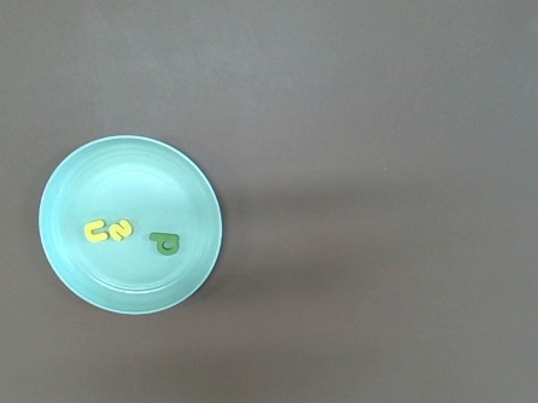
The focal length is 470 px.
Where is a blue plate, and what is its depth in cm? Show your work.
Pixel: (129, 210)
Opposite edges: (39, 225), (221, 225)
Size in the image = 221 − 39 = 182 px
Physical size ≈ 19.9 cm
Depth = focal length × physical size ÷ size in the image = 470 × 19.9 ÷ 182 = 51.4 cm
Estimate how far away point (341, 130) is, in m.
0.50
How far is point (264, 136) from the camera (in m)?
0.51
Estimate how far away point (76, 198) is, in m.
0.52
